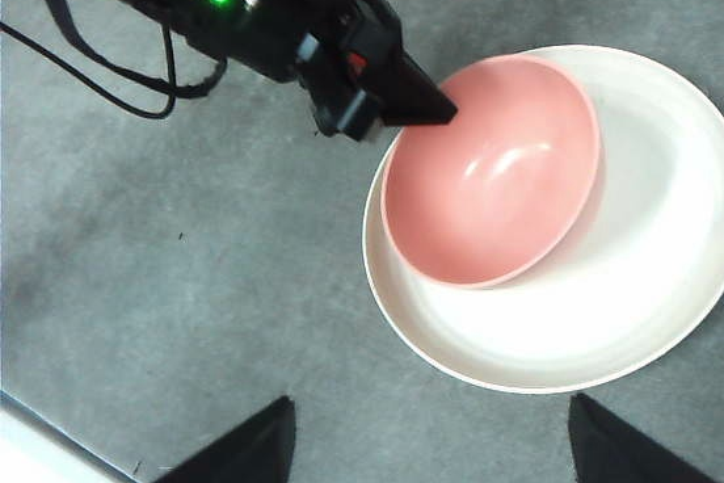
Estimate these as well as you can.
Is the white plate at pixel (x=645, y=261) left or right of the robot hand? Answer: right
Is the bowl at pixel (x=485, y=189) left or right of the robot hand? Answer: right
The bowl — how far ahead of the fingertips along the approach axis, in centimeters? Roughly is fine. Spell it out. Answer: twenty-three centimetres
